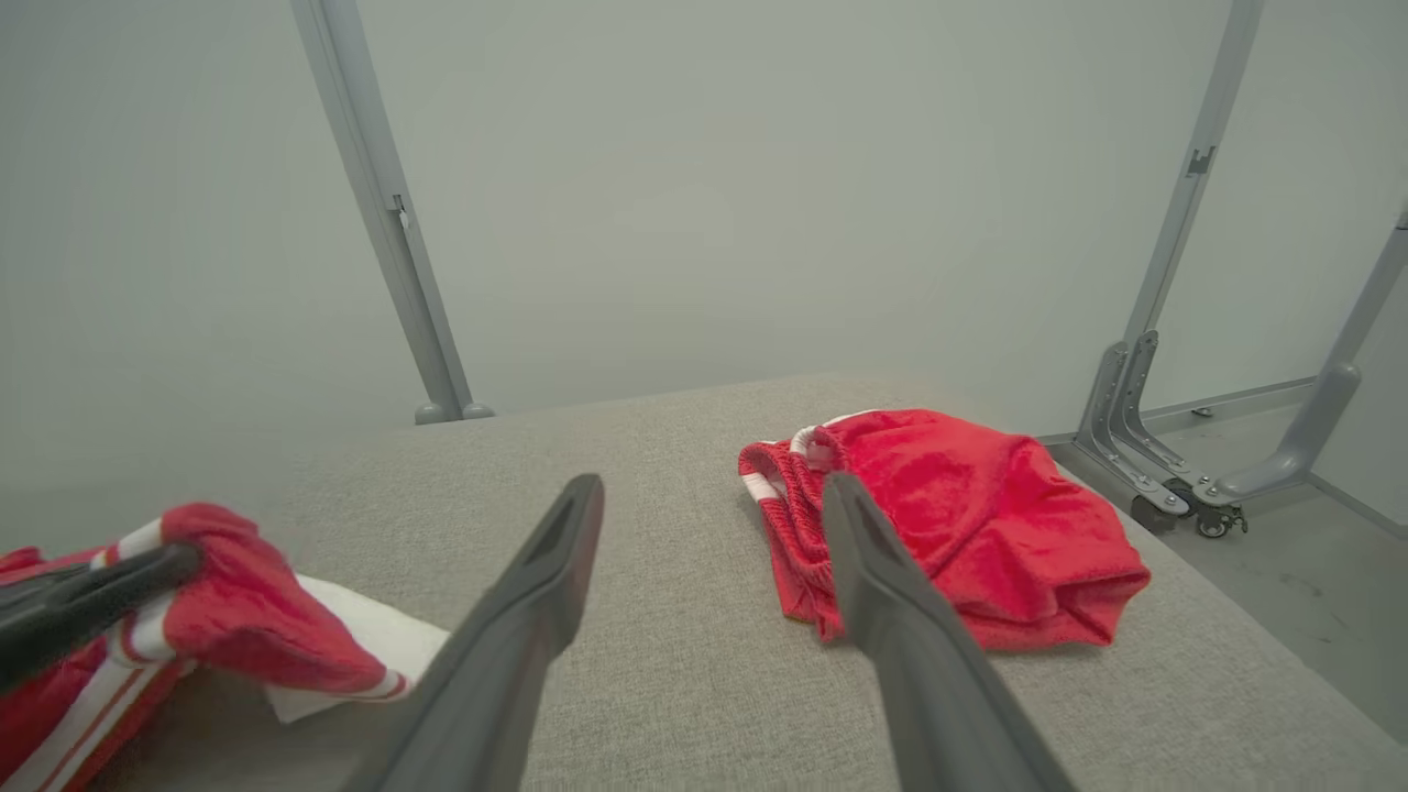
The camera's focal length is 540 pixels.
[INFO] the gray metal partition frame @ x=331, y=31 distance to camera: 52 centimeters
